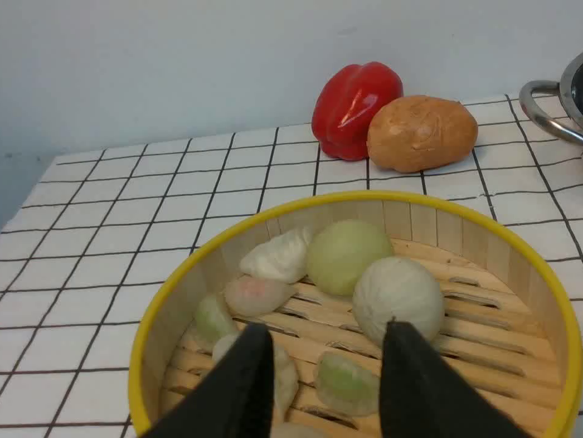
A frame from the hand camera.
[request] Distance of the surface at (281, 250) from the lens (cm)? Roughly is fine. Number only.
[reply] 37
[request] Quick one: the surface at (67, 407) or the surface at (237, 152), which is farther out from the camera?
[reply] surface at (237, 152)
[request] which one closer to camera, the surface at (582, 91) or the surface at (453, 77)?
[reply] surface at (582, 91)
[request] How much distance separates the camera from the surface at (545, 196) (cm)? Roughly is fine. Number only.
[reply] 41
[request] depth from camera for the surface at (551, 249)
(Unit: cm) Roughly is fine. Number only.
[reply] 37
